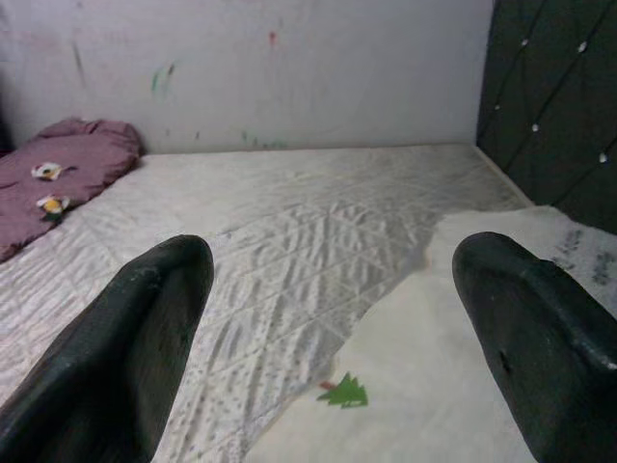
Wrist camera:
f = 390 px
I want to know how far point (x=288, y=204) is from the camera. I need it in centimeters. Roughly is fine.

The depth is 103 cm.

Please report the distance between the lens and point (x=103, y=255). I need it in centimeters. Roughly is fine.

About 86 cm from the camera.

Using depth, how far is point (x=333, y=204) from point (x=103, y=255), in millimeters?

About 544 mm, straight-line.

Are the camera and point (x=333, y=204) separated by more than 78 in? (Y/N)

N

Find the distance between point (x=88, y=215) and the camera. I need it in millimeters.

1059 mm.

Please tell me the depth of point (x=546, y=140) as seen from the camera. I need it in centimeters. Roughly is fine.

87 cm, roughly.

